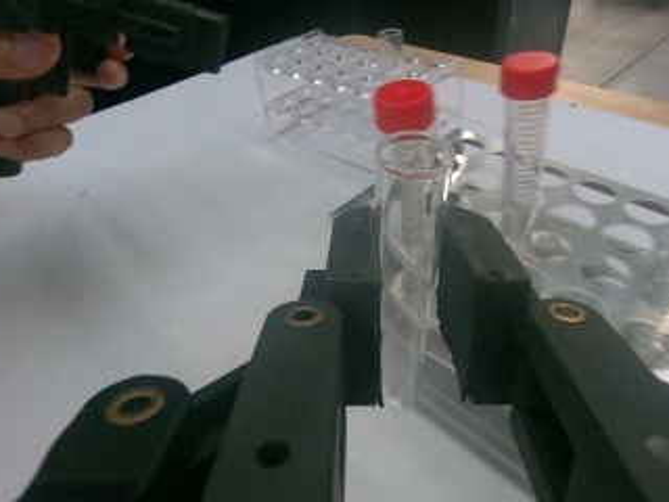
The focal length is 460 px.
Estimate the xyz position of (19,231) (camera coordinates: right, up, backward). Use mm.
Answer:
(-235, 15, -363)

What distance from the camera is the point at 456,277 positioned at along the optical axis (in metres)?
0.084

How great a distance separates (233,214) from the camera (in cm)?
34.6

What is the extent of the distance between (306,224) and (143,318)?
0.393ft

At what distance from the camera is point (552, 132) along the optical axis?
38.1 cm

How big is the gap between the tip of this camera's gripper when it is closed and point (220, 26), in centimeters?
15.5

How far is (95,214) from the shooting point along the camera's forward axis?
367 mm

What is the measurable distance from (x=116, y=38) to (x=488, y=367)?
0.660 ft

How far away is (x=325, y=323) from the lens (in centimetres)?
7.0

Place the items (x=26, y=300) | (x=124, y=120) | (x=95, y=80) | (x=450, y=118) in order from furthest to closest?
(x=124, y=120)
(x=450, y=118)
(x=26, y=300)
(x=95, y=80)

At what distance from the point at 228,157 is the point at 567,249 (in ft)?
1.027

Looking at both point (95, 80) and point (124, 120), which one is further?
point (124, 120)

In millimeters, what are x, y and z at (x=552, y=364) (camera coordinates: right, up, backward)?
(30, -16, -61)

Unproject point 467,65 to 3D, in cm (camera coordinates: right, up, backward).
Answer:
(16.9, 23.5, -56.2)

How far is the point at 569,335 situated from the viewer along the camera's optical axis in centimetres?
6.4

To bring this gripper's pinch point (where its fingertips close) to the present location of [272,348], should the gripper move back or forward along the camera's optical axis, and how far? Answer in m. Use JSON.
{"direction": "back", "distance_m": 0.046}

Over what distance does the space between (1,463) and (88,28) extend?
196 mm

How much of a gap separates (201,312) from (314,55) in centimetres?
23.6

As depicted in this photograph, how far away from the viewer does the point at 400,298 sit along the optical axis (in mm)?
96

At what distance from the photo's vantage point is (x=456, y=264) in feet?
0.277

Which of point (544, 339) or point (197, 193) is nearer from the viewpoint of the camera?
point (544, 339)

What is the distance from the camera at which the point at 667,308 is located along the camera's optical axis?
0.145m

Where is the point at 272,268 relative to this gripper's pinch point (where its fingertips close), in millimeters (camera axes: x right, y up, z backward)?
(-58, -5, -185)

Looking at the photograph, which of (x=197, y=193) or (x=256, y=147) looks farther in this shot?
(x=256, y=147)

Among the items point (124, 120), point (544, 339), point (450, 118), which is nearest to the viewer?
point (544, 339)

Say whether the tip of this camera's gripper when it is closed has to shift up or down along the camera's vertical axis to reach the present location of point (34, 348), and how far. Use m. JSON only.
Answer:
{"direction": "down", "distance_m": 0.049}

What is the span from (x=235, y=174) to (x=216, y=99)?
0.554 ft
